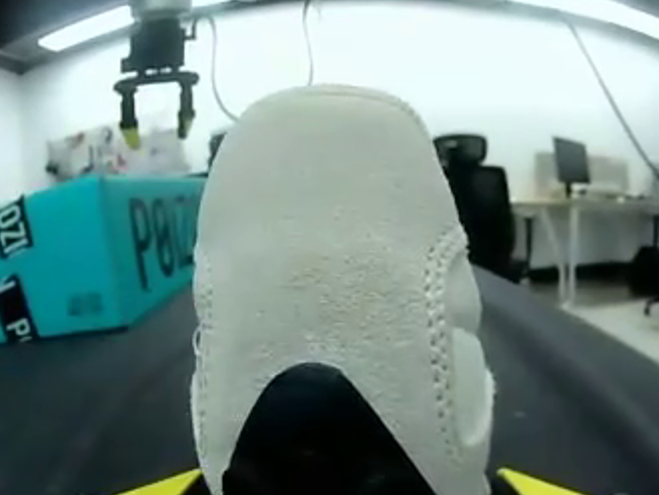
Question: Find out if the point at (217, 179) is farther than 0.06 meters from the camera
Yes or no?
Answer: yes

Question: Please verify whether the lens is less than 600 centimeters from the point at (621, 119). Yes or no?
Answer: yes

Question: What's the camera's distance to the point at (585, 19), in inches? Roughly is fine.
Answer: It's roughly 120 inches from the lens.

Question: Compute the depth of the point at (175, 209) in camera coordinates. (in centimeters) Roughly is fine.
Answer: 56 centimeters or so.

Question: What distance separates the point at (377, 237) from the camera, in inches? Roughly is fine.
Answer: Depth: 3 inches.

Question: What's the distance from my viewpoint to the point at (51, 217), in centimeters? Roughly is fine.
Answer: The depth is 37 centimeters.

